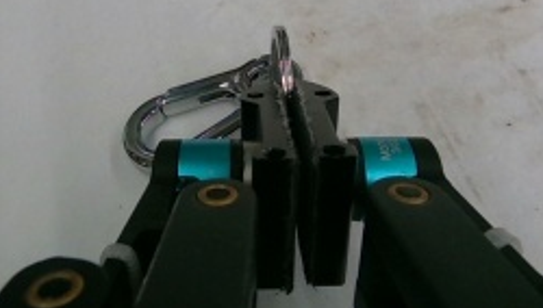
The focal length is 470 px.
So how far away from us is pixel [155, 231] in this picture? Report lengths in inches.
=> 3.1 inches
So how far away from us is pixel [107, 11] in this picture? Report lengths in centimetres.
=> 14.0 centimetres
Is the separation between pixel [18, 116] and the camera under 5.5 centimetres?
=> no
